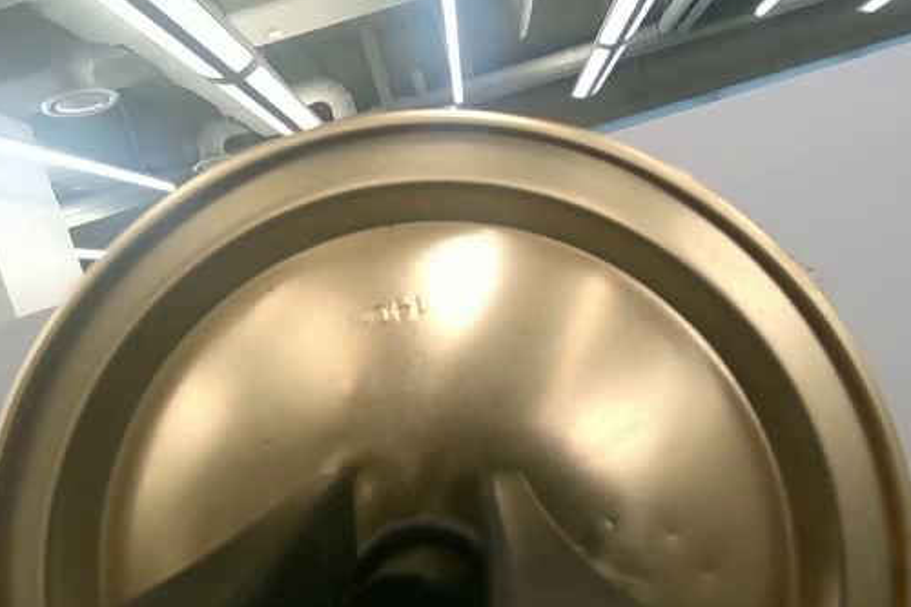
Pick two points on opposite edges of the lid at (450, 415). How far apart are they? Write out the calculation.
True size ≈ 17.6 cm
Edge pixels: (35, 352), (909, 485)
Size in pixels = √((909 - 35)² + (485 - 352)²) = 884 px
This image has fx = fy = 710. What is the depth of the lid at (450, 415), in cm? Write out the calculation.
Depth = focal length × true size / size in pixels = 710 × 17.6 / 884 = 14.1 cm
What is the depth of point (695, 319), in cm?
14.6
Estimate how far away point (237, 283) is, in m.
0.146
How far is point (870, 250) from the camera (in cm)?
48.0
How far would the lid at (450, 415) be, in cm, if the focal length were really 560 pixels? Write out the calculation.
Depth = focal length × true size / size in pixels = 560 × 17.6 / 884 = 11.1 cm
